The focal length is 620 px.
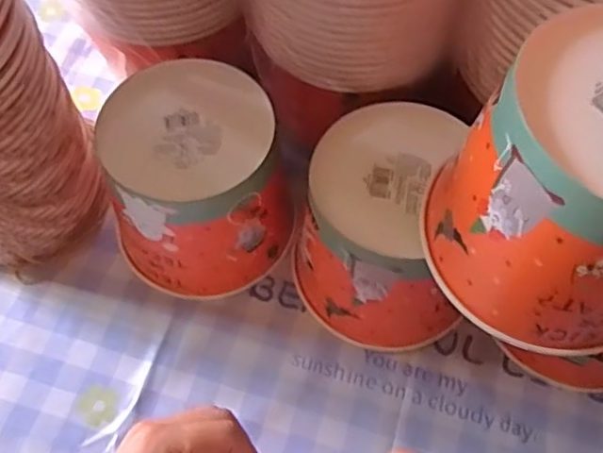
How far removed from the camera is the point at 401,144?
457 millimetres

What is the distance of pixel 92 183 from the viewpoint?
0.56m

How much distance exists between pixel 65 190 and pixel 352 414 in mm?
301

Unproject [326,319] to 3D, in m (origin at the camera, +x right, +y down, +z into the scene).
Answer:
(0.020, 0.076, 0.510)

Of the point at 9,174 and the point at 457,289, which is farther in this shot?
the point at 9,174

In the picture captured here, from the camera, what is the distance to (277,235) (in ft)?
1.73

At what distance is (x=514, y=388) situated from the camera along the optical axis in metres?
0.51

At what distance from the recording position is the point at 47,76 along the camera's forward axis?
46.4cm

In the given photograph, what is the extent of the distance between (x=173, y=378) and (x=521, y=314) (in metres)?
0.28

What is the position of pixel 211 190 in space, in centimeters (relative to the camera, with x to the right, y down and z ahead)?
(-6.3, -2.6, 43.8)

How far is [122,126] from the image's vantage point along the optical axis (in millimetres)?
464

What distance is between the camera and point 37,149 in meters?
0.47

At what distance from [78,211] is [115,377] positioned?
15.5cm

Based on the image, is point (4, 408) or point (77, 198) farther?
point (77, 198)

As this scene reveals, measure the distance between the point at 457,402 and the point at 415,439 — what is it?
0.152 feet

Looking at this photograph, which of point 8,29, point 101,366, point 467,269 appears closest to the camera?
point 467,269

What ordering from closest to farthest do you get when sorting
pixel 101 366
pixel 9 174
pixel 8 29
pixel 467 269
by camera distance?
pixel 467 269 → pixel 8 29 → pixel 9 174 → pixel 101 366

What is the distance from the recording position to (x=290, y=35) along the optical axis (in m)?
0.44

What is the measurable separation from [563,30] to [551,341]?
0.566 ft

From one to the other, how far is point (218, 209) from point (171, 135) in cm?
7.2

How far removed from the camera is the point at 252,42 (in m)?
0.51

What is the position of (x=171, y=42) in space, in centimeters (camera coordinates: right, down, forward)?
(-10.5, -14.8, 50.2)

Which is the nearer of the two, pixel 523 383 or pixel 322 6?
pixel 322 6
